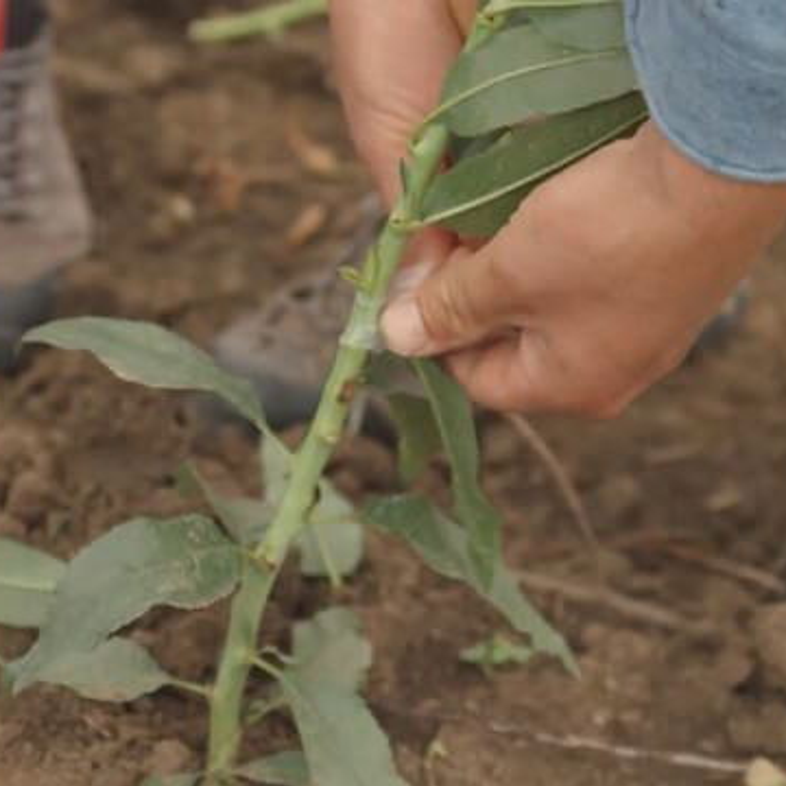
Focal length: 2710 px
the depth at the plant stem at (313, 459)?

1040 mm

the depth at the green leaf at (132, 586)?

1014 mm

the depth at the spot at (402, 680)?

1193 mm

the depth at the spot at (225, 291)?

1490 mm

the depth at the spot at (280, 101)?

1689 mm

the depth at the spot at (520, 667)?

1209 mm

